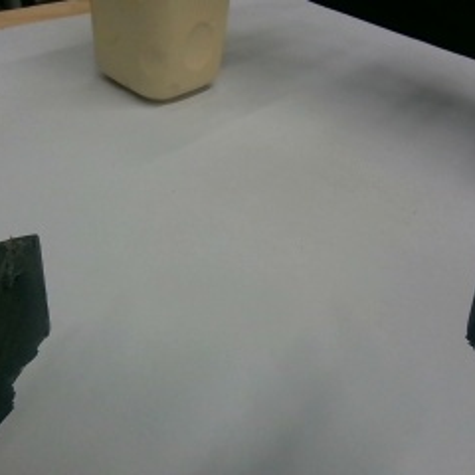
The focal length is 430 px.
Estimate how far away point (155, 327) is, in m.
0.19
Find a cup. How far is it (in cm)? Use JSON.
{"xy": [159, 46], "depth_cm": 29.3}
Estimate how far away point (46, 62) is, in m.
0.36
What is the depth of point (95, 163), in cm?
26.5
